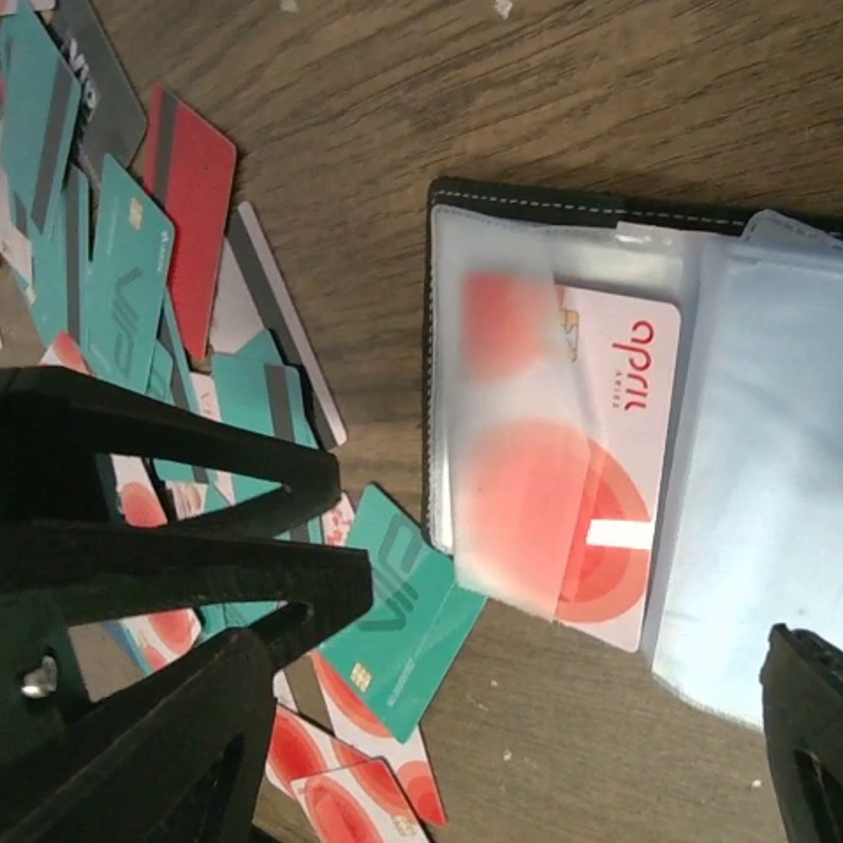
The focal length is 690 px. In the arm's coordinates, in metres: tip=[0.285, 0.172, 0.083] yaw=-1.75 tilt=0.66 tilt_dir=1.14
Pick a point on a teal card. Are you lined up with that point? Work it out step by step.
Teal card: pixel (395, 655)
Spot straight below the gripper: (693, 526)
Error right in the image ≈ -0.106 m
Error up in the image ≈ -0.082 m
Image right, in the arm's axes = (cos(yaw), sin(yaw)) = (cos(-1.75), sin(-1.75)) = (-0.178, -0.984)
Image up, in the arm's axes = (-sin(yaw), cos(yaw)) = (0.984, -0.178)
Move = error right × image right + error up × image up = -0.106 × (-0.178, -0.984) + (-0.082) × (0.984, -0.178) = (-0.062, 0.119) m
Goal = tip + move = (0.285, 0.172) + (-0.062, 0.119) = (0.223, 0.291) m
Distance to move = √((-0.062)² + 0.119²) = 0.134 m
Lined up (within 0.02 m)? 0.134 ≥ 0.02, so no
